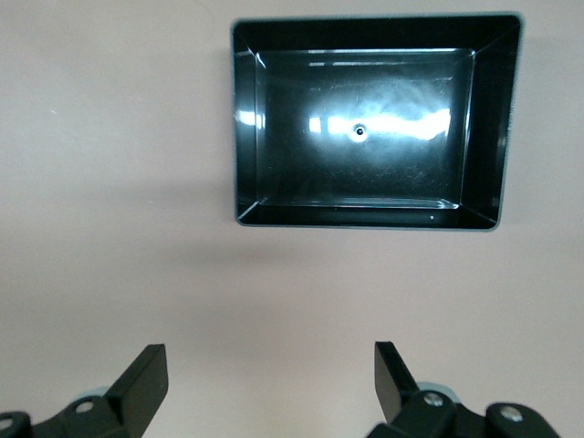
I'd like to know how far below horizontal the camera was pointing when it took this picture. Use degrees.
78 degrees
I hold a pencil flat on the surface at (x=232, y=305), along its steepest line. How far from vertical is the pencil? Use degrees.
90 degrees
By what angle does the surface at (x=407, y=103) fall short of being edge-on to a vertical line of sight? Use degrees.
89 degrees
